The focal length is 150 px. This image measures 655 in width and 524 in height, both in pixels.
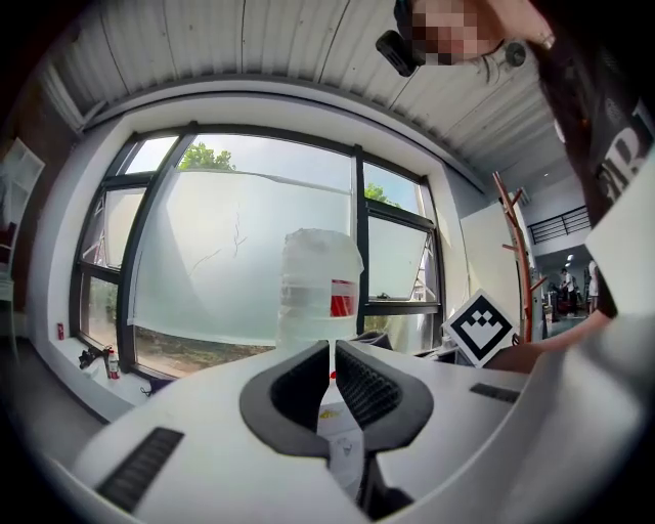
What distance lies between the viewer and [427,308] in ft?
4.06

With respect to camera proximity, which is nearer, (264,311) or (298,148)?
(264,311)

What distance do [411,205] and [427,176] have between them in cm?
49.3

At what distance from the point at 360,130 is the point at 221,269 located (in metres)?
1.64

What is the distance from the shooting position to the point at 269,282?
0.96 metres

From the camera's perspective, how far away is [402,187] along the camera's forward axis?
155.1 cm

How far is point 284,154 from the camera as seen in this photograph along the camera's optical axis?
116.8 centimetres

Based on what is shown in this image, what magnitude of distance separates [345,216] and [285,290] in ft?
3.06

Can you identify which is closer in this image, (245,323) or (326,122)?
(245,323)

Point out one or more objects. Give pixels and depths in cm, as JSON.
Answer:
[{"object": "bottle", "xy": [320, 292], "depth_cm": 40.0}]

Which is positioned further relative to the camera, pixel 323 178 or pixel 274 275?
pixel 323 178

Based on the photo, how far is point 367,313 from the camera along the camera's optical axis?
3.418 feet

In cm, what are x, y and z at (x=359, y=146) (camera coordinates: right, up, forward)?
(29.7, 117.9, 132.7)

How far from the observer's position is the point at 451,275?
123.3cm

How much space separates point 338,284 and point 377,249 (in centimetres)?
90.6

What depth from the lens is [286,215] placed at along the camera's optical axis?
107.6 cm

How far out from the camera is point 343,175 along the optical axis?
1.29 m

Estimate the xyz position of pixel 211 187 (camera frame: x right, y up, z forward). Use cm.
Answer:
(-91.1, 58.5, 94.7)
